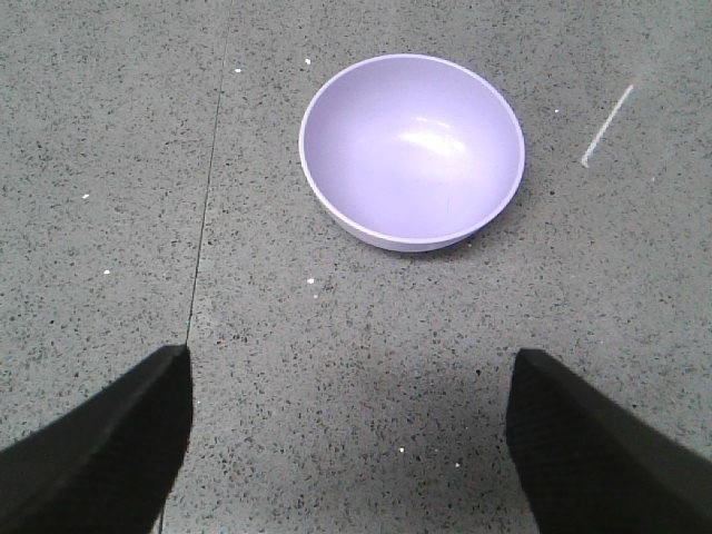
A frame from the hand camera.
Prompt: Needed: the hand-frame displacement taking the fingertips to the bowl. A rough figure will do.
Response: 41 millimetres right; 2 millimetres up; 273 millimetres forward.

